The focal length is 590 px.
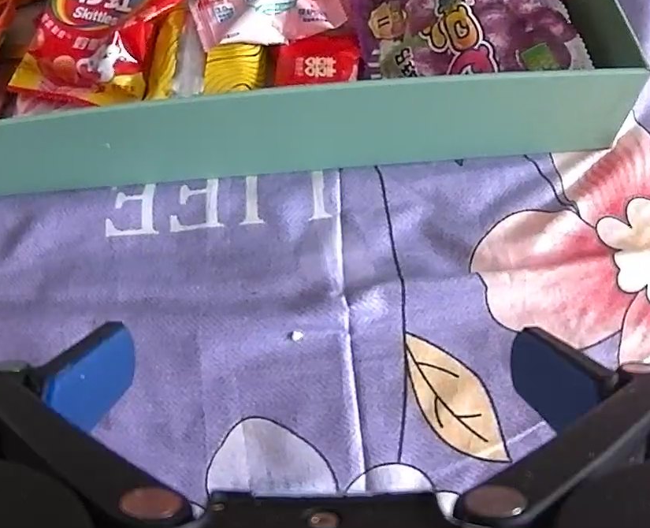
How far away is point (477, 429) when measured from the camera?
21.1cm

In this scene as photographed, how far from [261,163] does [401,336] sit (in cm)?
9.7

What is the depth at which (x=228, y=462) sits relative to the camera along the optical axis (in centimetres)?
21.1

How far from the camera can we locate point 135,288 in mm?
241

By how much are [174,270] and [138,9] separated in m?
0.133

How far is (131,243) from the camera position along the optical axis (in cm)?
25.2

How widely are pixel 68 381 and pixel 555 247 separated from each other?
20.8 centimetres

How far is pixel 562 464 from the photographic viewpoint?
0.211 ft

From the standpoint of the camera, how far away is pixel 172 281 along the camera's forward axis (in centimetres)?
24.2

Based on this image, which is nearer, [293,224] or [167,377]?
[167,377]

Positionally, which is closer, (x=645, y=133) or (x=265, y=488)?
(x=265, y=488)

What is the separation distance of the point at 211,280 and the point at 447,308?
9.8 centimetres

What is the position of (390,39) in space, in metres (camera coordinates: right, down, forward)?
(0.033, -0.112, 0.277)

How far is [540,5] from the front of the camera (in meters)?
0.249

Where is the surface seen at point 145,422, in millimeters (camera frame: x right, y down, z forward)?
(-70, 64, 218)

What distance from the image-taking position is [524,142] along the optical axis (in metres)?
0.252

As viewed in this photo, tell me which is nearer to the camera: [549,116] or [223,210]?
[549,116]

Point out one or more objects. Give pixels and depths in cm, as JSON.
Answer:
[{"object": "box", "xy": [236, 141], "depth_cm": 23.9}]
